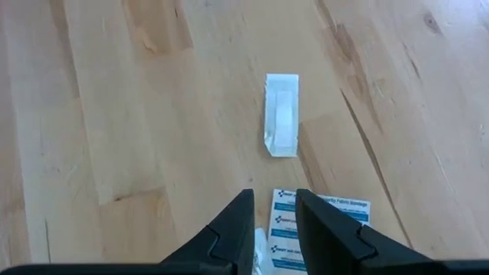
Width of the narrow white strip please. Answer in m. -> 0.022 meters
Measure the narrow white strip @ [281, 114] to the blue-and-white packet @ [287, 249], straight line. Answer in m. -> 0.085 meters
